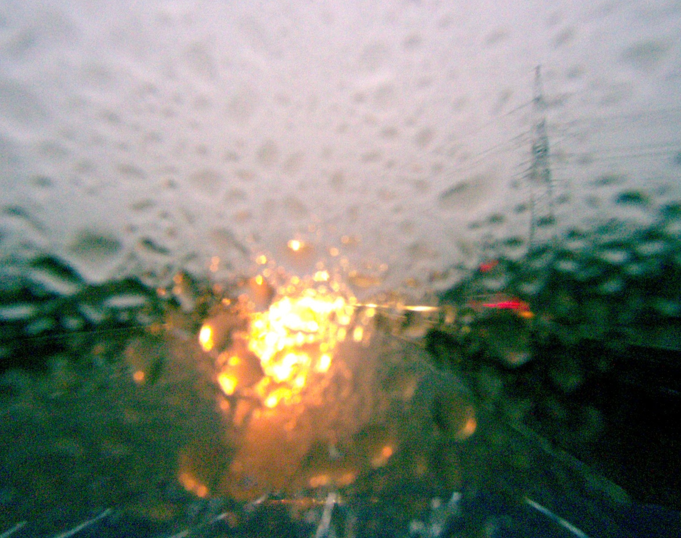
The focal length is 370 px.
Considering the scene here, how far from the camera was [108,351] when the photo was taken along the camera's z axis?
48.9 feet

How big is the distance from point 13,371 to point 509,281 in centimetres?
6900

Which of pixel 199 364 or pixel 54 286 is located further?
pixel 54 286

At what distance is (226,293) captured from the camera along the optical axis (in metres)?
60.4

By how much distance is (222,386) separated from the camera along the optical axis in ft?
24.7

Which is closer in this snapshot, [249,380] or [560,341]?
[560,341]

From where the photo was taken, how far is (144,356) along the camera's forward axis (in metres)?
13.1

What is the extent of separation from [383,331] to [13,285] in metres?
30.6

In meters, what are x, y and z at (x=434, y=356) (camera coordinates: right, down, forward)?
(2.62, 2.50, 10.28)

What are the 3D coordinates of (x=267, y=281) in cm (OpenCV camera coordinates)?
(-372, 73, 1862)

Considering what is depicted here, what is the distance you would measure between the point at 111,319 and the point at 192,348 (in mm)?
24665

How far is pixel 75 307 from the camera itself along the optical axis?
105 feet

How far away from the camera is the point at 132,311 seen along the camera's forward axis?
1413 inches

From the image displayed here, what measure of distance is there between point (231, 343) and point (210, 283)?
148 feet

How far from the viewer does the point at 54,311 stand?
30061 mm

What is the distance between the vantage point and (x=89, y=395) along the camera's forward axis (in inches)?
277

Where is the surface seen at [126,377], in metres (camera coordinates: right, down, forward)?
(-5.43, 2.77, 9.04)

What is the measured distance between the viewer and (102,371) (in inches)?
391

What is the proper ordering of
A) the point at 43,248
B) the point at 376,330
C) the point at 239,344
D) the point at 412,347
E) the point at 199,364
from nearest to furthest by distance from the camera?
the point at 199,364 < the point at 412,347 < the point at 239,344 < the point at 376,330 < the point at 43,248

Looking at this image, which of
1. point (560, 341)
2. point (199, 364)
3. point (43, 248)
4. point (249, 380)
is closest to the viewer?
point (560, 341)

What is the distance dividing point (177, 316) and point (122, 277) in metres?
8.64

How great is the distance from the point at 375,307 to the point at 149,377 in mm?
27892
